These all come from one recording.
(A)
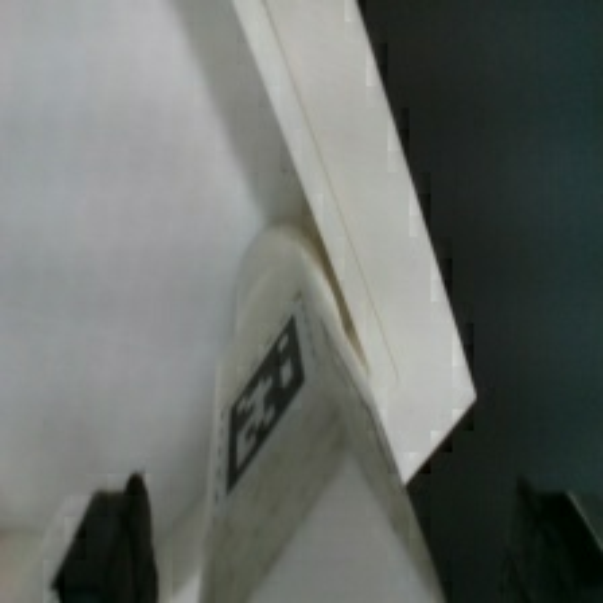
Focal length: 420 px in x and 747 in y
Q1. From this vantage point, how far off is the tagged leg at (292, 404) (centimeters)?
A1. 8.0

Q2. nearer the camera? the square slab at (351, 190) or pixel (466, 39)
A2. square slab at (351, 190)

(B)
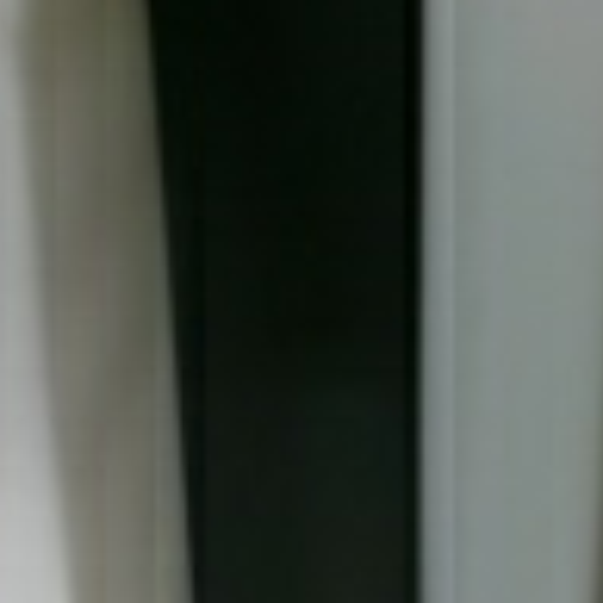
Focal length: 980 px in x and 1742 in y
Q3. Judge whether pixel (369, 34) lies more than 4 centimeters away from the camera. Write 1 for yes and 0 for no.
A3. 1

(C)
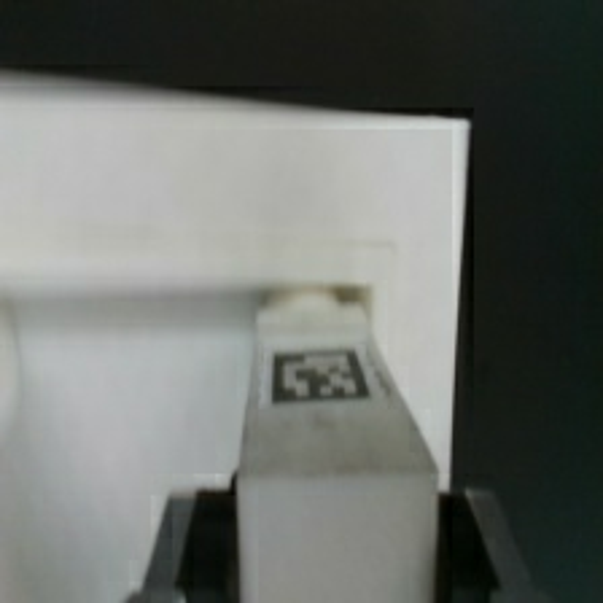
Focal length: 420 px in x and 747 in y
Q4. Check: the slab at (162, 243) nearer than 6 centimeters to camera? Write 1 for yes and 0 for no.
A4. 0

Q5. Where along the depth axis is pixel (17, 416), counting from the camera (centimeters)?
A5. 15.3

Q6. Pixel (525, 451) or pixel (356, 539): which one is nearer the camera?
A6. pixel (356, 539)

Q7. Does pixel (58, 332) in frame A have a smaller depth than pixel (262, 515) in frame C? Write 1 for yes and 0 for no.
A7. 0

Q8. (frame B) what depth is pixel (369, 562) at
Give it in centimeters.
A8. 10.6

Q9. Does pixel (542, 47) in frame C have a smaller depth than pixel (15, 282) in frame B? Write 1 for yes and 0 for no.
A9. 0

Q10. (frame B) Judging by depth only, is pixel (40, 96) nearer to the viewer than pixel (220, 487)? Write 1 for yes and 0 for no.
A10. 1

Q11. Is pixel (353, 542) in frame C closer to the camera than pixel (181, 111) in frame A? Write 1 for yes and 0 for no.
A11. 1

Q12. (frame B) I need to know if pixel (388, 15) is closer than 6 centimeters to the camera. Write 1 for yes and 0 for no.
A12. 0

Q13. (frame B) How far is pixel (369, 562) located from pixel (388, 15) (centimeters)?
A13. 3.4

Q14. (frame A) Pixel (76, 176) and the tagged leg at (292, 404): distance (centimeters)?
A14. 9.6

